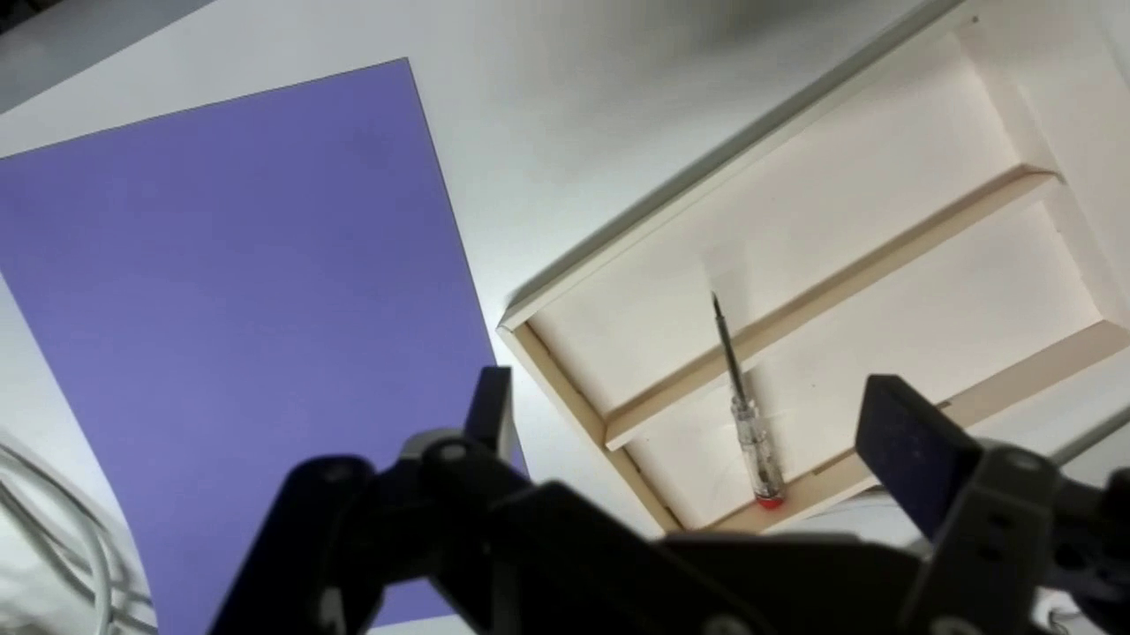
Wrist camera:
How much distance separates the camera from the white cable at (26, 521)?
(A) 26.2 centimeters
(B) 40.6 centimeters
B

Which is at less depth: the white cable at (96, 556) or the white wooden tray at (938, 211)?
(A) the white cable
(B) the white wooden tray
B

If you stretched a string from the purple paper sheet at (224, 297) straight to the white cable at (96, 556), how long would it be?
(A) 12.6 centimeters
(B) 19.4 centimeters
B

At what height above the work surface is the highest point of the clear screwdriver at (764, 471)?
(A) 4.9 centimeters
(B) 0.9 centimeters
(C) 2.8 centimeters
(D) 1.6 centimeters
C

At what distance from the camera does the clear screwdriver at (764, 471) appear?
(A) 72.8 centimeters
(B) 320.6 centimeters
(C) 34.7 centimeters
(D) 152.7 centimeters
C

